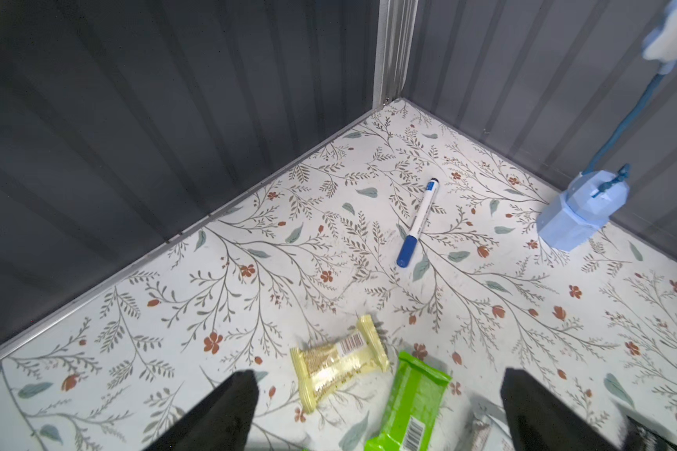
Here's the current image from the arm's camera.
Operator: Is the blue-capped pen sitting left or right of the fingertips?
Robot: right
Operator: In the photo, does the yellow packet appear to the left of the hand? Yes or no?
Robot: Yes.
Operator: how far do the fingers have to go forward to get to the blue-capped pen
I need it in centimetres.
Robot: 25.3
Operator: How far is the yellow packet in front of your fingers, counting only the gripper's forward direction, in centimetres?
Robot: 10.4
